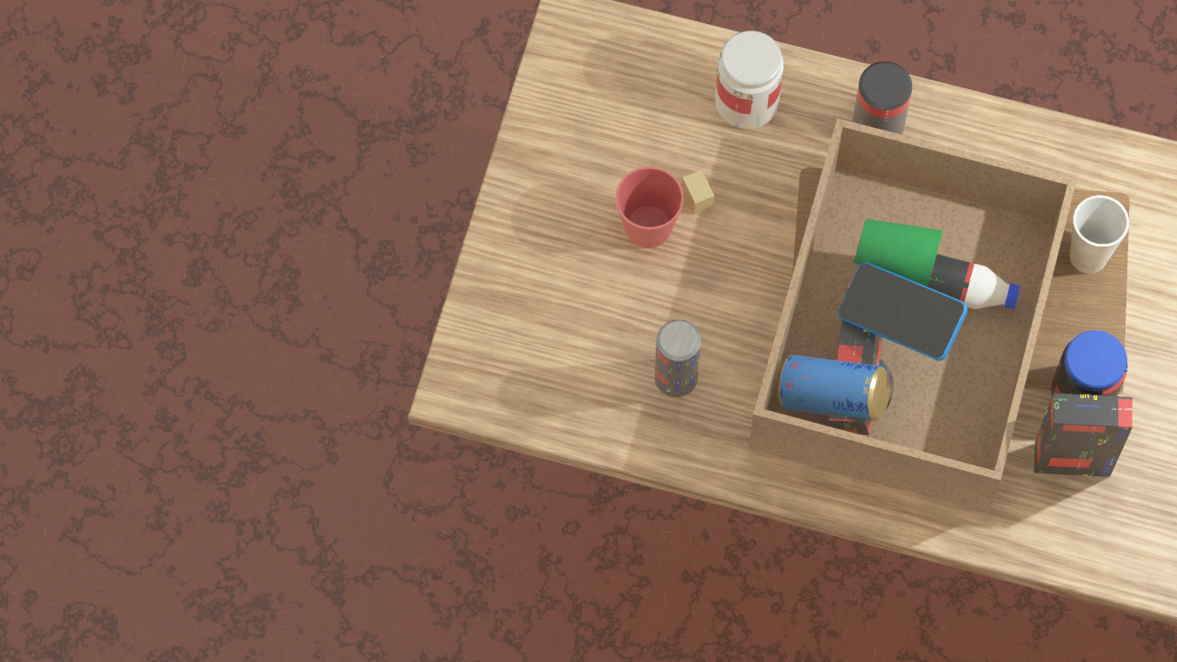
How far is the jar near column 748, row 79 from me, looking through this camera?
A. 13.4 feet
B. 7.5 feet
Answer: A
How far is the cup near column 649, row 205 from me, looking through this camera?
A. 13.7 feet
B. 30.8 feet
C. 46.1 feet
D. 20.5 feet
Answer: A
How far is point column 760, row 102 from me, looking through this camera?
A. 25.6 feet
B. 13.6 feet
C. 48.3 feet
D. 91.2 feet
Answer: B
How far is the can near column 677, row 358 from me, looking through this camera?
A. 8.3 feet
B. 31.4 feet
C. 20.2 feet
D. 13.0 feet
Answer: D
